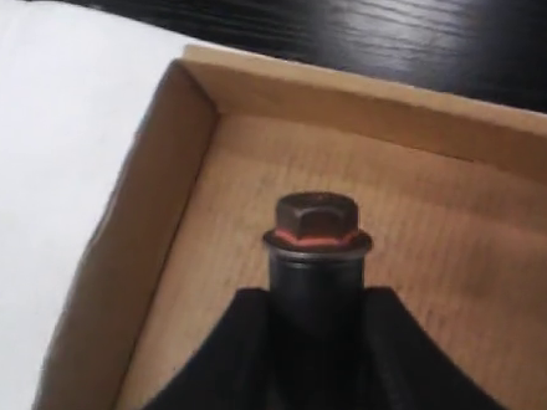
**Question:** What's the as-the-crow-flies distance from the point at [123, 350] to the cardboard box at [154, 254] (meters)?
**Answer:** 0.036 meters

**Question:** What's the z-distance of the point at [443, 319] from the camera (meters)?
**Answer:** 0.205 meters

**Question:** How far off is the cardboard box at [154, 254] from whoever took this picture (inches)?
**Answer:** 9.2 inches

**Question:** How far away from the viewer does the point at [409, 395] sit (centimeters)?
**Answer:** 8.1 centimeters

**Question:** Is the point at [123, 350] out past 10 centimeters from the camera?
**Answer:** Yep

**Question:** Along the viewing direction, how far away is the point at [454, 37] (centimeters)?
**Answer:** 22.7 centimeters

